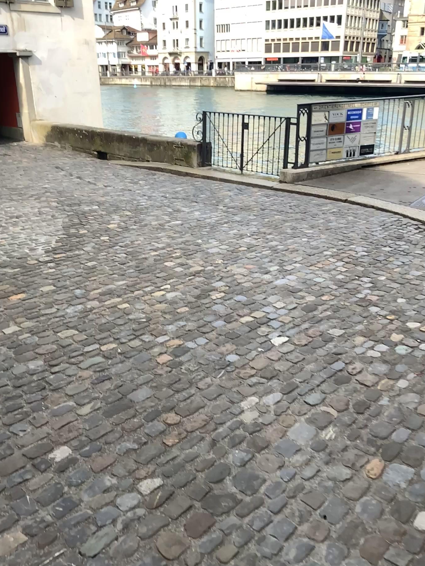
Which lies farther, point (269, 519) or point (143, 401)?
point (143, 401)

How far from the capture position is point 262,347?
2938 millimetres

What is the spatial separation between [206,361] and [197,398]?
0.35 metres

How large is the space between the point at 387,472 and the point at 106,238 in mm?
3601

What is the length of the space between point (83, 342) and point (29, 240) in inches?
89.0

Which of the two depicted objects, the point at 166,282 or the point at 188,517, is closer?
the point at 188,517

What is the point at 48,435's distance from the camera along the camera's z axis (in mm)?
2196

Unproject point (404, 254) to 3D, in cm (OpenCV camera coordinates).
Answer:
(178, -26, 458)

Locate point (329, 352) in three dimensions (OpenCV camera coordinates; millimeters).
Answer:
(686, 406, 2905)

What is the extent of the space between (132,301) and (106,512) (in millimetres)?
1875

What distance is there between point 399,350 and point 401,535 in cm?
136

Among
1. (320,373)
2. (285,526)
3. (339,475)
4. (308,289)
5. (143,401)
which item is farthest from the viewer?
(308,289)

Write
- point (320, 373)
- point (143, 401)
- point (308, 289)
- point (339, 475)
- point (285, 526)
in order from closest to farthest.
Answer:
point (285, 526) < point (339, 475) < point (143, 401) < point (320, 373) < point (308, 289)

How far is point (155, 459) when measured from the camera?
2.07 metres

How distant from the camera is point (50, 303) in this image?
11.5 feet

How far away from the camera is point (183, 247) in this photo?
4676mm

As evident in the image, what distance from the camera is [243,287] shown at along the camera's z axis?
150 inches

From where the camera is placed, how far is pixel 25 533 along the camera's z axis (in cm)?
173

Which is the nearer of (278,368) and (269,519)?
(269,519)

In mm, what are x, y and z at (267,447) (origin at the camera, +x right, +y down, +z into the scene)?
(235, 708, 2143)

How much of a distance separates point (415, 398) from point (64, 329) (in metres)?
2.07

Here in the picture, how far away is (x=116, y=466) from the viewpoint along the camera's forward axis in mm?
2032

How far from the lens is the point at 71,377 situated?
8.57 ft
